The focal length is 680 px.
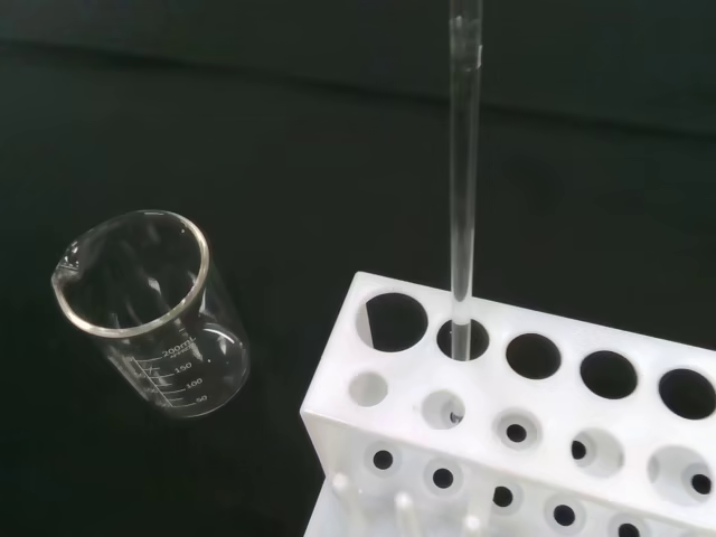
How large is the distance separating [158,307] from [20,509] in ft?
0.396

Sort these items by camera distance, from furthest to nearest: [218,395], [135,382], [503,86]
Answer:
1. [503,86]
2. [218,395]
3. [135,382]

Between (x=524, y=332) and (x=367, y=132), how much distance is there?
9.67 inches

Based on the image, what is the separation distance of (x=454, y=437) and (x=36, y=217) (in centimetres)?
34.1

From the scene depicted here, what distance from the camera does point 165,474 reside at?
0.349 m

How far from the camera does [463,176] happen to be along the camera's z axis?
21.8cm

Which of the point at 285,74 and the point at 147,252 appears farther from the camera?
the point at 285,74

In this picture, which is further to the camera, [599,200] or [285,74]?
[285,74]

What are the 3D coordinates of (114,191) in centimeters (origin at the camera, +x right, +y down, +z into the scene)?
(-16.8, -5.3, 46.9)

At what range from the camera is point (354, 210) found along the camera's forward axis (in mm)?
440

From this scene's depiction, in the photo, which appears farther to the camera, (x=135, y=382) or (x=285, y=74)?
(x=285, y=74)

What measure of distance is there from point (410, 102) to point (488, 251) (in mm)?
144

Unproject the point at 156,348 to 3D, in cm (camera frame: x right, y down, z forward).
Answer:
(-9.0, 3.5, 30.2)

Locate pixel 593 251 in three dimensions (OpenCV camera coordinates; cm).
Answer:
(13.7, -1.1, 40.5)

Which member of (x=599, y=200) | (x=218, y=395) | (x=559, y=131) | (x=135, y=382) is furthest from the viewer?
(x=559, y=131)

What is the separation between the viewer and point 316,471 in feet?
1.126

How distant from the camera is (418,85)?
0.505 meters

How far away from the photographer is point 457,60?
0.630 ft

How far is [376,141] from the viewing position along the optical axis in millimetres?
475

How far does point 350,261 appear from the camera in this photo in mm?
417

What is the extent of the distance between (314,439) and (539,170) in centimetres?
24.7

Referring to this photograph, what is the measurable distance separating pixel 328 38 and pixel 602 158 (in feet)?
0.775

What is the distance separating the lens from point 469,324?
281mm
